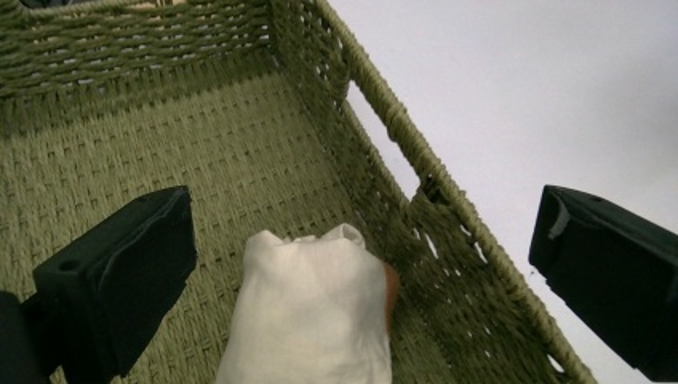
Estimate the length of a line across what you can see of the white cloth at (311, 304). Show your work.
Physical size ≈ 7.9 cm
Opposite edges: (235, 304), (384, 304)
Apparent size = 384 - 235 = 149 px
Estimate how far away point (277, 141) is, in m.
0.282
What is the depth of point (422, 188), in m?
0.163
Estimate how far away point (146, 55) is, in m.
0.289
